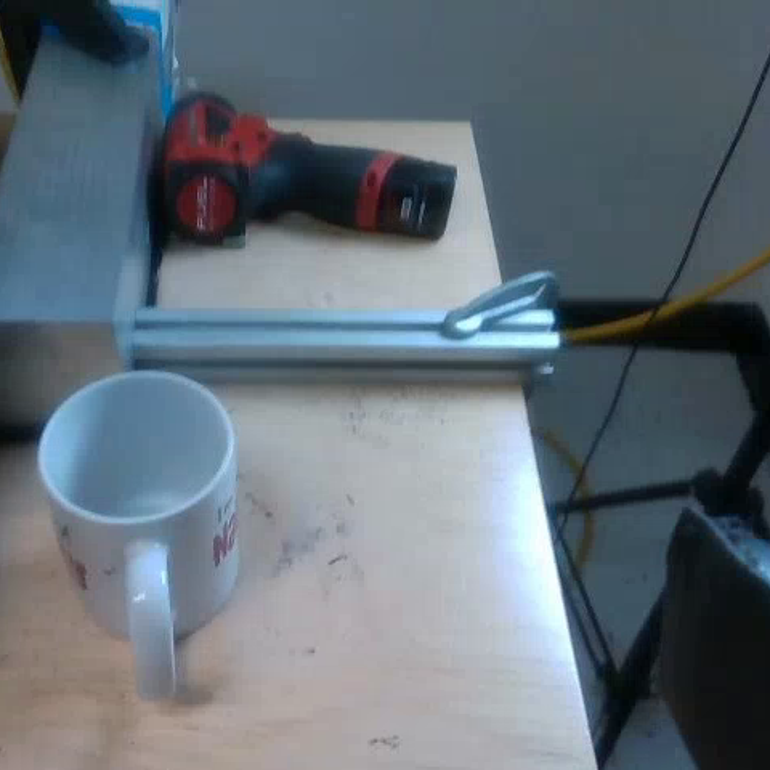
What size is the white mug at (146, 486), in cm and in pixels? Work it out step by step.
Real span ≈ 12.2 cm
Edges: (116, 375), (186, 632)
Span in the image = sqrt((186 - 116)^2 + (632 - 375)^2) = 266 px
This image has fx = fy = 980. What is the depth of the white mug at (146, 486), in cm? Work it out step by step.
Depth = focal length * real span / span in the image = 980 * 12.2 / 266 = 44.9 cm
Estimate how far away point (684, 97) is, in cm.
129.1
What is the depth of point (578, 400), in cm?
157.4
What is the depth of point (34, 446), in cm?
53.2
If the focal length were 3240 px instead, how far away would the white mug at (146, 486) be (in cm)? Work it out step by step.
Depth = focal length * real span / span in the image = 3240 * 12.2 / 266 = 148.6 cm
